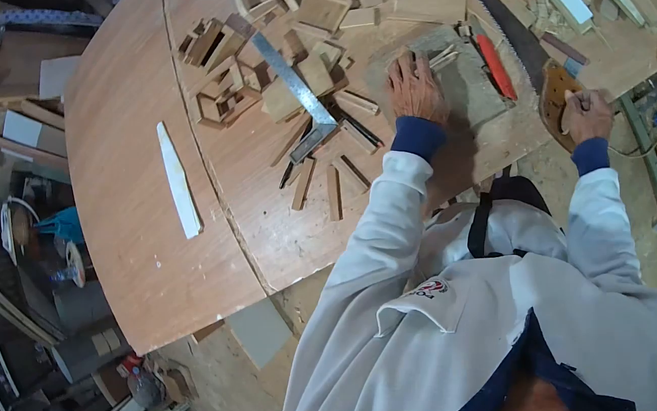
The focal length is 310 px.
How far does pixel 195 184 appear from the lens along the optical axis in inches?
27.63

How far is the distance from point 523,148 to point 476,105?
4.75 inches

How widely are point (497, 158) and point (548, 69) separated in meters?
0.19

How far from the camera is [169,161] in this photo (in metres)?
0.72

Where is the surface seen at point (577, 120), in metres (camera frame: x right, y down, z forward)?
(0.360, -0.124, 0.337)

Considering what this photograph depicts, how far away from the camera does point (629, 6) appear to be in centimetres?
29.1

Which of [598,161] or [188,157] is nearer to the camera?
[598,161]

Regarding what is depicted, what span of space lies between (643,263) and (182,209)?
1949 millimetres

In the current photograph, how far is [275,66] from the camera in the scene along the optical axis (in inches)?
21.77

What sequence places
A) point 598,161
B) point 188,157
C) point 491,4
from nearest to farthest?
point 598,161 < point 491,4 < point 188,157

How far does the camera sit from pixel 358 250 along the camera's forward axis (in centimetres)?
38.7

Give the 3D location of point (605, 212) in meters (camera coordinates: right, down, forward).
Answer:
(0.362, 0.018, 0.294)

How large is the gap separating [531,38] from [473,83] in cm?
17.0

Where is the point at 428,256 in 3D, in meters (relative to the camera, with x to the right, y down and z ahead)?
(0.141, 0.075, 0.427)

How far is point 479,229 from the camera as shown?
0.39 meters

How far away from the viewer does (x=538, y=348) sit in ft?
0.56

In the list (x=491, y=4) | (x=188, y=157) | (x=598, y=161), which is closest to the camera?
(x=598, y=161)

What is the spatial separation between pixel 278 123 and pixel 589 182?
556 millimetres

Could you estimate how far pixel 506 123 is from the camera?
0.47 meters

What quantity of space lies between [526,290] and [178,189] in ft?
2.42

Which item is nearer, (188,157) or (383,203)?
(383,203)

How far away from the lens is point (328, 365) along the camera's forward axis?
260 mm
